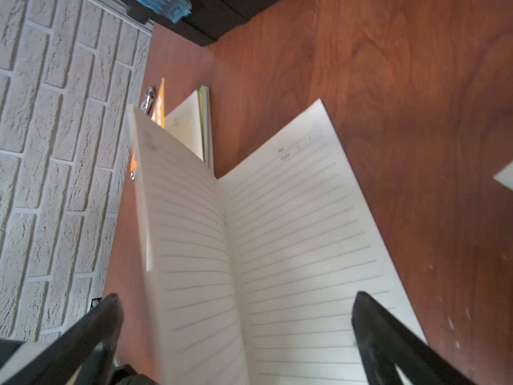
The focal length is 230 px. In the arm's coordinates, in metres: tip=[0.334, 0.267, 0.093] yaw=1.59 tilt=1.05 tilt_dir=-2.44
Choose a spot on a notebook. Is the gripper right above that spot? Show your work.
Notebook: at (264, 248)
Spot straight below the gripper: (340, 284)
Error right in the picture ≈ -0.067 m
Error up in the picture ≈ 0.020 m
Picture right, in the arm's axes = (cos(yaw), sin(yaw)) = (cos(1.59), sin(1.59)) = (-0.019, 1.000)
Picture up, in the arm's axes = (-sin(yaw), cos(yaw)) = (-1.000, -0.019)
Move = error right · picture right + error up · picture up = -0.067 · (-0.019, 1.000) + 0.020 · (-1.000, -0.019) = (-0.019, -0.067) m
New position = tip + move = (0.334, 0.267) + (-0.019, -0.067) = (0.315, 0.200) m
Distance to move = √((-0.019)² + (-0.067)²) = 0.070 m
Lined up (within 0.02 m)? 0.070 ≥ 0.02, so no
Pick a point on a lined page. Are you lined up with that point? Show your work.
Lined page: at (310, 251)
Spot straight below the gripper: (340, 284)
Error right in the picture ≈ -0.021 m
Error up in the picture ≈ 0.019 m
Picture right, in the arm's axes = (cos(yaw), sin(yaw)) = (cos(1.59), sin(1.59)) = (-0.019, 1.000)
Picture up, in the arm's axes = (-sin(yaw), cos(yaw)) = (-1.000, -0.019)
Move = error right · picture right + error up · picture up = -0.021 · (-0.019, 1.000) + 0.019 · (-1.000, -0.019) = (-0.019, -0.021) m
New position = tip + move = (0.334, 0.267) + (-0.019, -0.021) = (0.315, 0.246) m
Distance to move = √((-0.019)² + (-0.021)²) = 0.028 m
Lined up (within 0.02 m)? 0.028 ≥ 0.02, so no
